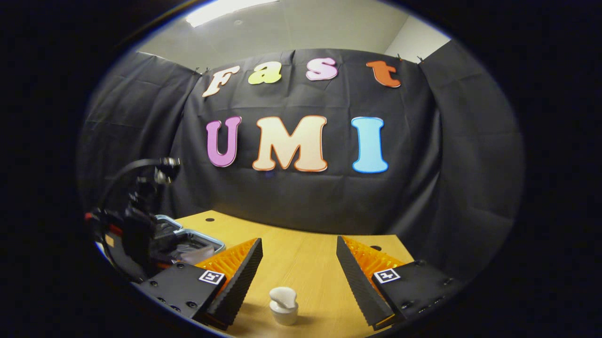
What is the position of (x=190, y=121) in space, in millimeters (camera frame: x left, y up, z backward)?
(817, 427, -828)

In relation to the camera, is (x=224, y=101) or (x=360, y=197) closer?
(x=360, y=197)

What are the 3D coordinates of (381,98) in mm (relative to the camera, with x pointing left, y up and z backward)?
(-455, 481, -671)

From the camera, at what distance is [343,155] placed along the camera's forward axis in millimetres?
699

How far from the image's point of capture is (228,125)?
753mm

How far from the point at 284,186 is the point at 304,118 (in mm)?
409

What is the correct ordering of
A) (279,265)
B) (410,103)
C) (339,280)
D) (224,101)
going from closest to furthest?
(339,280) < (279,265) < (410,103) < (224,101)

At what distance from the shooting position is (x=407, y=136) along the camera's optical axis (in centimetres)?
64.3

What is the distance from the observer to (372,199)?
663 millimetres

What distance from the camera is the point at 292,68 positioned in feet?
2.487

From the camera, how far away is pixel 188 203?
86.0cm

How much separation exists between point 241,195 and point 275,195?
204 millimetres

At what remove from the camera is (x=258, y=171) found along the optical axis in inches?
29.71

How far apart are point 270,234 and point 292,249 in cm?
15.9

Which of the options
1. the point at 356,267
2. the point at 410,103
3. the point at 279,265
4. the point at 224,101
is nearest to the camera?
the point at 356,267

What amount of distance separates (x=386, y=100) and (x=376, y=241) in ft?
2.780

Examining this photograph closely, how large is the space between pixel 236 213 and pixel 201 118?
78.1 centimetres

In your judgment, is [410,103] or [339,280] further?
[410,103]

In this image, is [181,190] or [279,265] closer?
[279,265]

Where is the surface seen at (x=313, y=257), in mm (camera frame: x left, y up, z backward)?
(-44, -353, -473)

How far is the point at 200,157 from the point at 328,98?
886 mm

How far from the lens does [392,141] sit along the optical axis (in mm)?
661

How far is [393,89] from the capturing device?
2.143 ft
